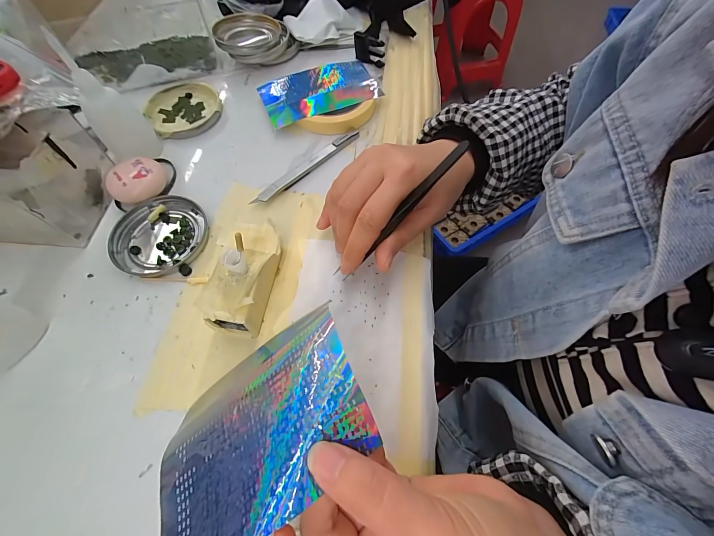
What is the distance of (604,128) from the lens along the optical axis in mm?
189

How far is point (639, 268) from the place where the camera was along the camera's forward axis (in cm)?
17.3

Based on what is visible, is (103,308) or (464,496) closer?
(464,496)

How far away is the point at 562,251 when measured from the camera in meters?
0.209

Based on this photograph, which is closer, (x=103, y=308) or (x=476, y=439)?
(x=103, y=308)

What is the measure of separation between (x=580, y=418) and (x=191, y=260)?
0.973 feet

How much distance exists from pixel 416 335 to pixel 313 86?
29.3cm

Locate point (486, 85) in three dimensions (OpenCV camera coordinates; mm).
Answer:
(647, -906, 1558)

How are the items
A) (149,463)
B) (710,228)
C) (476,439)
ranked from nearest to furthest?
1. (710,228)
2. (149,463)
3. (476,439)

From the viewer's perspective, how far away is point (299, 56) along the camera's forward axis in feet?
1.317

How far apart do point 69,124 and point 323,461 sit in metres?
0.331

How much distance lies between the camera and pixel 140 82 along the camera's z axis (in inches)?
14.40

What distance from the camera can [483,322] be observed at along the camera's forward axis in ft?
0.986

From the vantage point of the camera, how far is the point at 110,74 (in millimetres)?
375

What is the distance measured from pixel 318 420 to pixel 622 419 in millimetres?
150

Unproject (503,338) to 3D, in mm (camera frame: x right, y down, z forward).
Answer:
(127, 61, 271)

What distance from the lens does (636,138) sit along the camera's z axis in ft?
0.569

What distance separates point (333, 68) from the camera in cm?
36.1

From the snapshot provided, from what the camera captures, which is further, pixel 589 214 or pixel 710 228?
pixel 589 214

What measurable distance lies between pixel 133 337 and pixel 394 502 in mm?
223

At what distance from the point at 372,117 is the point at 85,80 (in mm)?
253

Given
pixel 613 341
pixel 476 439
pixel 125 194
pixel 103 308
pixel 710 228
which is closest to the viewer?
pixel 710 228

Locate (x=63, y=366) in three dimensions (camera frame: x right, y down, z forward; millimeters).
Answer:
(-213, 72, 228)
